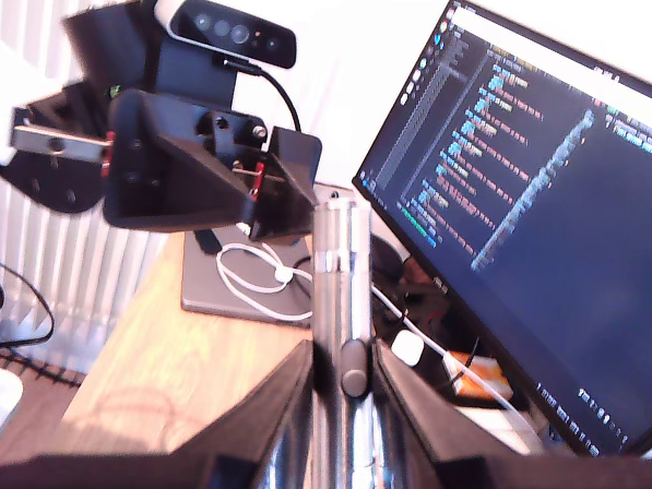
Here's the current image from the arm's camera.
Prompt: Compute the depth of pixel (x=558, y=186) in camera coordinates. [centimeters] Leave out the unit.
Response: 61.5

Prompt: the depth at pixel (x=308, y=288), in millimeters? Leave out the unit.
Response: 806

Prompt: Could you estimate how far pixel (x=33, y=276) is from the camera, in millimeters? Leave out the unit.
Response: 1250

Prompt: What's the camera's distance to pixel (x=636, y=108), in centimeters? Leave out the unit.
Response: 54.6

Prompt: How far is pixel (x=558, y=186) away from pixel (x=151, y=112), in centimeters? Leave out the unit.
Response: 54.0

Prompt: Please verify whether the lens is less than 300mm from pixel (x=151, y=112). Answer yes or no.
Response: Yes

